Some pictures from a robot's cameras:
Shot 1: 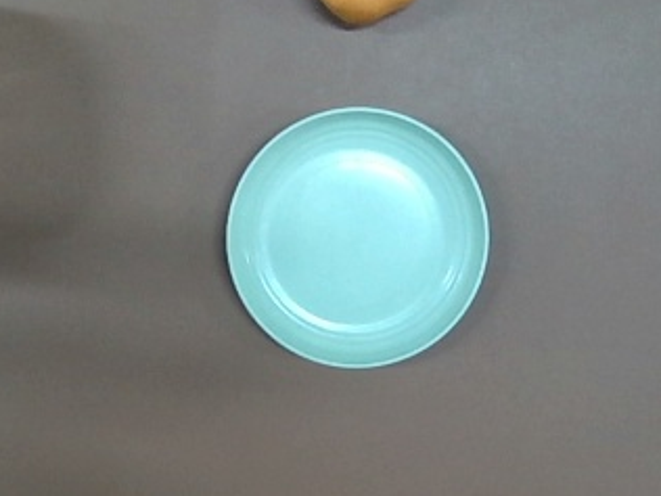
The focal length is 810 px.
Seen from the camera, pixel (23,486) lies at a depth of 26.2 inches.
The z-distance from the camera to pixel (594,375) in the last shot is 25.7 inches.
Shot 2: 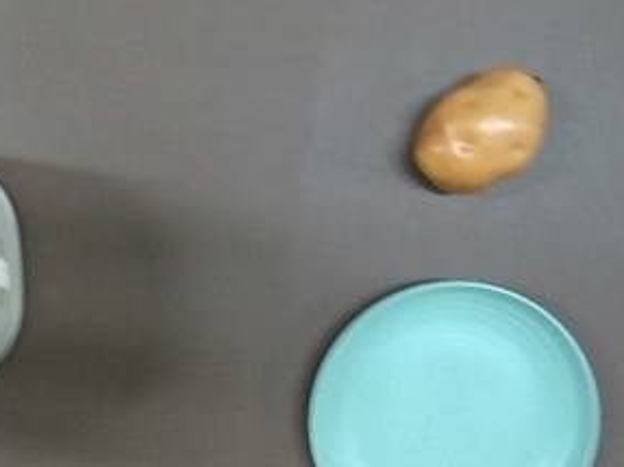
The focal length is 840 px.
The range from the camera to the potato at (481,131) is 20.8 inches.
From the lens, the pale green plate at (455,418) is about 23.0 inches away.
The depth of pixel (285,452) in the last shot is 23.4 inches.
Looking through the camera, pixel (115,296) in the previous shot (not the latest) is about 25.4 inches away.
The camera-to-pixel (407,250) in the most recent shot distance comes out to 23.1 inches.
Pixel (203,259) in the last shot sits 23.1 inches from the camera.
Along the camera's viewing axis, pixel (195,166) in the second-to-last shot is 24.9 inches out.
